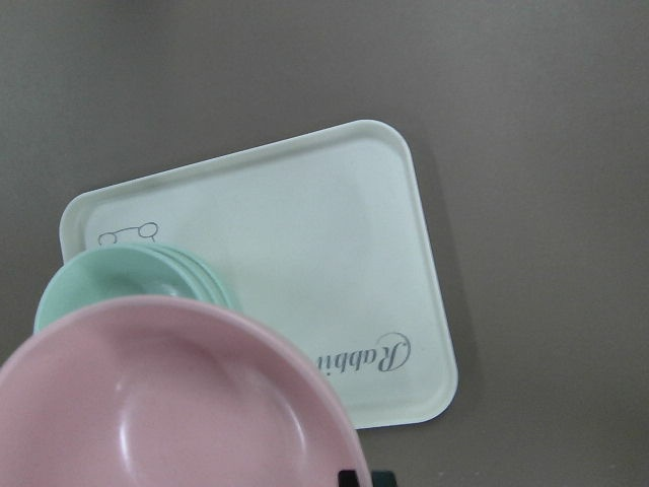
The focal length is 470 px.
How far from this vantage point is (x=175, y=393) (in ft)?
0.669

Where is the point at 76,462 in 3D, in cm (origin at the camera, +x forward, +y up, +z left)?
(19.8, -9.4, 10.5)

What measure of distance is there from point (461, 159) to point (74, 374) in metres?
0.274

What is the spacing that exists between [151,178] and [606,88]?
1.148 ft

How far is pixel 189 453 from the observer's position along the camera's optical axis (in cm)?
20.0

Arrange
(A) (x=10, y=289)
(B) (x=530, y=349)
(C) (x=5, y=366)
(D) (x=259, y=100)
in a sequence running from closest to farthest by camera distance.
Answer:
(C) (x=5, y=366)
(B) (x=530, y=349)
(D) (x=259, y=100)
(A) (x=10, y=289)

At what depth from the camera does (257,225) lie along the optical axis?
14.69 inches

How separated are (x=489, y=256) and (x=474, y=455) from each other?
0.142 metres

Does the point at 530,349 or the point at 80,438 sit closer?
the point at 80,438

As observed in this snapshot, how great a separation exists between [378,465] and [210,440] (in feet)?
0.631

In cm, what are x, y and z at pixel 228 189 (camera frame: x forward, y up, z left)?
(37.9, 4.3, 7.8)

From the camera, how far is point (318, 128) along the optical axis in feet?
1.192

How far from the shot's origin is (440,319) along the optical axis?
1.111 ft

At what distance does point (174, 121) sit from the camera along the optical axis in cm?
39.2

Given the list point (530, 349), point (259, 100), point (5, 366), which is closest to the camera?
point (5, 366)

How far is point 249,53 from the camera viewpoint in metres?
0.377

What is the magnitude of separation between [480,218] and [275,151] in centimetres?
16.3

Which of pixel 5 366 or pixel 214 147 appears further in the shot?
pixel 214 147

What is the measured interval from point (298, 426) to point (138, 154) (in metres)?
0.291

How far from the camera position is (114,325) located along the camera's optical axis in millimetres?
193

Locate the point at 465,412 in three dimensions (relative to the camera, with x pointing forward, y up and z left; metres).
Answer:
(0.335, -0.122, -0.101)

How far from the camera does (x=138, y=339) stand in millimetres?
199

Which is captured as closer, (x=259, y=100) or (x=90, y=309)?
(x=90, y=309)
